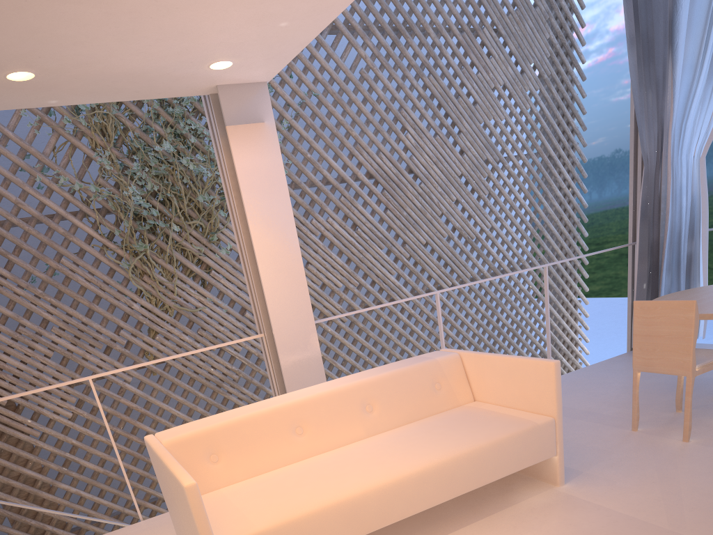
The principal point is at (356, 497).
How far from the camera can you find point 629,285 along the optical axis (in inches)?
108

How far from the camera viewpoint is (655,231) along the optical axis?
2.50 m

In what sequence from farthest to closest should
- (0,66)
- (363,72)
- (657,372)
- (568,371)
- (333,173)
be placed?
(568,371), (333,173), (363,72), (657,372), (0,66)

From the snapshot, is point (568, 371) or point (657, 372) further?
point (568, 371)

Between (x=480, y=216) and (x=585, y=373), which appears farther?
(x=480, y=216)

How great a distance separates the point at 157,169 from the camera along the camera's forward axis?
293 centimetres

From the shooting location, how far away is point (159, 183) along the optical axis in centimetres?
295

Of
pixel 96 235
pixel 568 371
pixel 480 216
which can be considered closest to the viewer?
pixel 96 235

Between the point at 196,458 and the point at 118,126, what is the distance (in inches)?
90.1

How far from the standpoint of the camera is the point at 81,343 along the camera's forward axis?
9.62ft

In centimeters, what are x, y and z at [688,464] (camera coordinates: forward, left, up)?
(157, -91, 9)

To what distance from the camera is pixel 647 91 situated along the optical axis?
7.45 ft

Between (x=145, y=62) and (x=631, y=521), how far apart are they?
61.1 inches

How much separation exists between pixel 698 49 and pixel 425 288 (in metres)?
2.14

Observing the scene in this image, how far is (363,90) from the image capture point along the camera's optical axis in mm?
3458

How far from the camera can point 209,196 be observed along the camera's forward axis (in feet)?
10.1

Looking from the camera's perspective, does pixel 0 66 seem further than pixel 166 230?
No

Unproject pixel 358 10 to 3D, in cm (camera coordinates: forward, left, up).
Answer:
(332, -1, 283)

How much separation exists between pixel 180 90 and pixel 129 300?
5.32ft

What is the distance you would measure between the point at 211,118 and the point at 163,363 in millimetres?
3057

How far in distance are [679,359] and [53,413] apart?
280 cm

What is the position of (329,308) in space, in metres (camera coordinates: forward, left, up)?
(3.69, 0.17, 1.22)

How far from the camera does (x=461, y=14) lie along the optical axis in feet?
12.4
